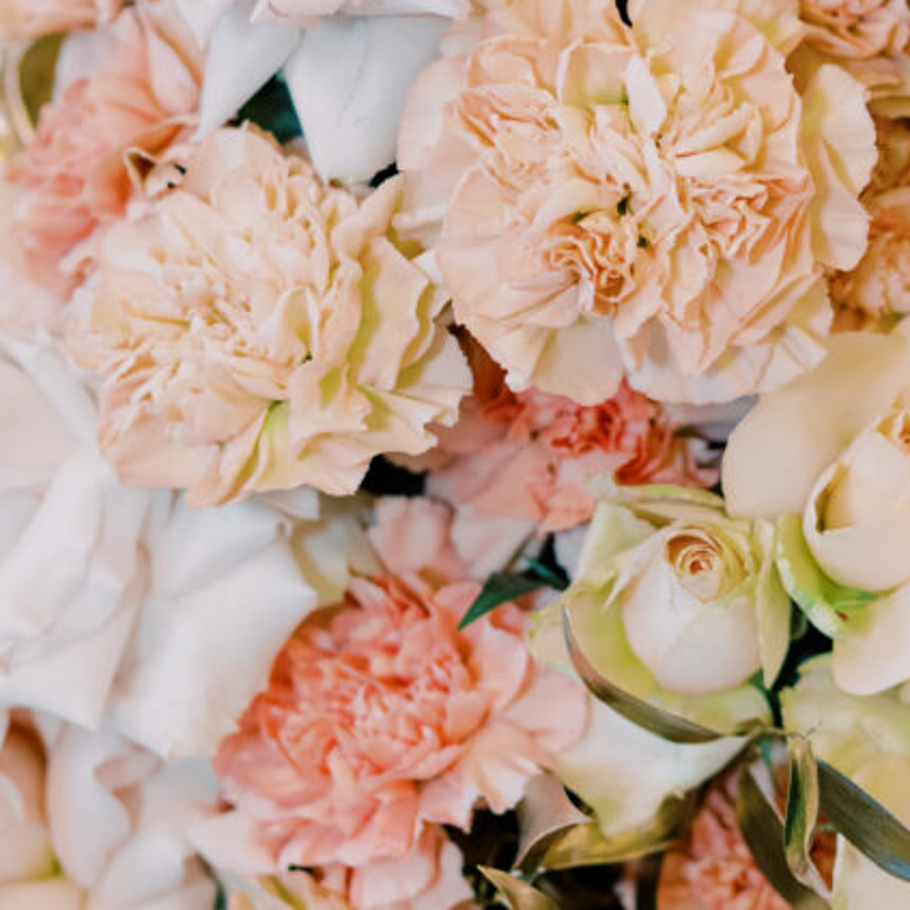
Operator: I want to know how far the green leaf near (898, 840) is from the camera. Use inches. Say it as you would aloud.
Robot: Seventeen inches.
